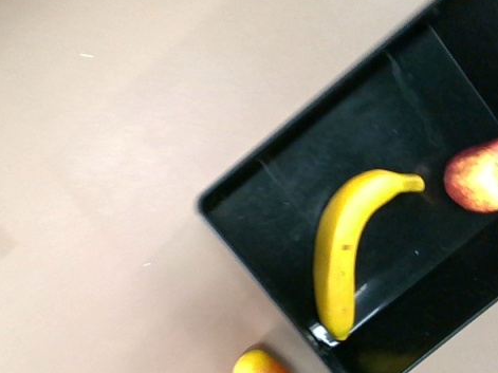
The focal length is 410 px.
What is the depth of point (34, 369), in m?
0.456
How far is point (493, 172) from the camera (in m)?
0.381
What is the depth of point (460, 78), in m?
0.435
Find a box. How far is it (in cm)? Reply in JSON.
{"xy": [233, 225], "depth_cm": 44.5}
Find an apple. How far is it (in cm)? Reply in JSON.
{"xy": [491, 174], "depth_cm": 38.2}
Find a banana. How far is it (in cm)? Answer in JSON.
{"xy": [338, 249], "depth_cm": 41.2}
